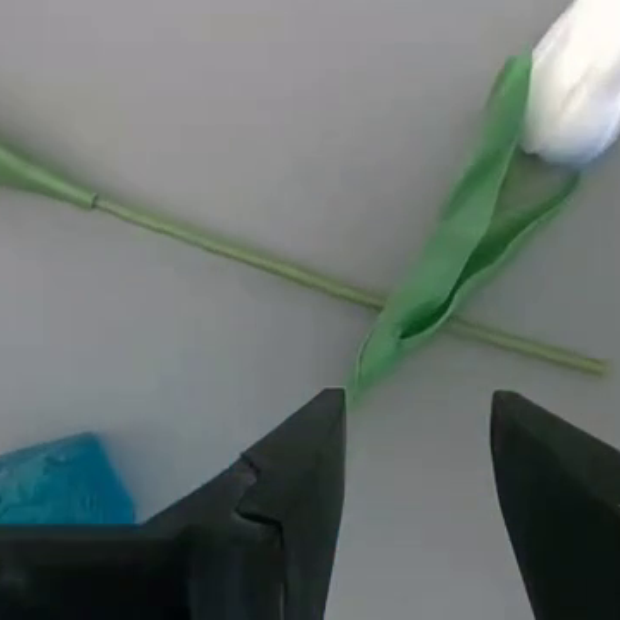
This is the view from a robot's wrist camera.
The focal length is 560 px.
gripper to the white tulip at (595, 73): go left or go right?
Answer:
The white tulip at (595, 73)? right.
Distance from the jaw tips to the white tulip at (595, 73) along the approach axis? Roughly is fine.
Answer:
5 centimetres in the pointing direction.
